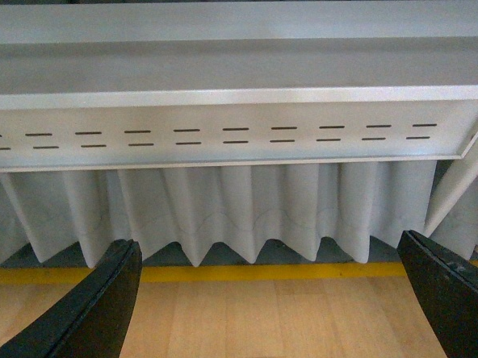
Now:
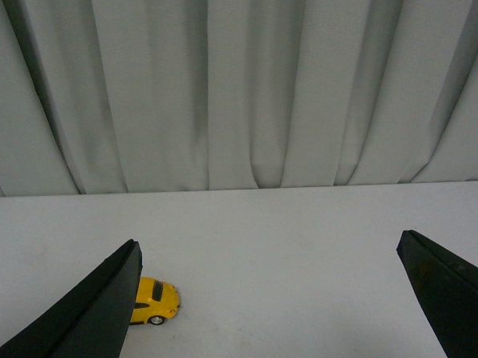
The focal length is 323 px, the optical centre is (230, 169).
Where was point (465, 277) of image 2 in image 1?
on the gripper
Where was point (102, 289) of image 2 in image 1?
on the gripper
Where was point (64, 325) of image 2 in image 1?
on the gripper
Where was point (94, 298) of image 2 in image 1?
on the gripper
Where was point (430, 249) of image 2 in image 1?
on the gripper
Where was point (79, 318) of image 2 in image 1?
on the gripper
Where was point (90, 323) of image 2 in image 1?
on the gripper
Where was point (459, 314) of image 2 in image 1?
on the gripper
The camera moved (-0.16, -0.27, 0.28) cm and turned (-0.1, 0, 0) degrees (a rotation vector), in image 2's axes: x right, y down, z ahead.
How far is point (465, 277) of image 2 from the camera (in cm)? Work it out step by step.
Same point in image 1: it moves with the camera, so can't triangulate
Depth ≈ 7.5 cm
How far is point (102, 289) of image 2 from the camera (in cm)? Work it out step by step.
Same point in image 1: it moves with the camera, so can't triangulate
Depth ≈ 7.6 cm
